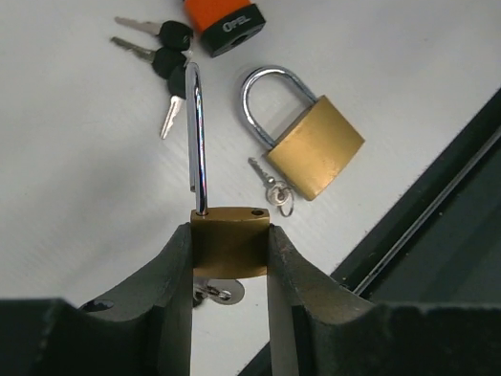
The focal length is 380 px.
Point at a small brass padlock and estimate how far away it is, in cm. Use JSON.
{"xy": [321, 142], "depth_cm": 28.2}
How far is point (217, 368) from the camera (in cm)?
28.4
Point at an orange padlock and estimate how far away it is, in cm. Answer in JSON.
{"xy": [223, 14], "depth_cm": 25.5}
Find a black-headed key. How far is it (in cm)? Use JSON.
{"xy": [174, 35], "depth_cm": 25.9}
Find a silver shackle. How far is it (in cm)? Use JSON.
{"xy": [266, 139], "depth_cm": 27.9}
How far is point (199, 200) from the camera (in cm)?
14.5
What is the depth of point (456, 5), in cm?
33.0
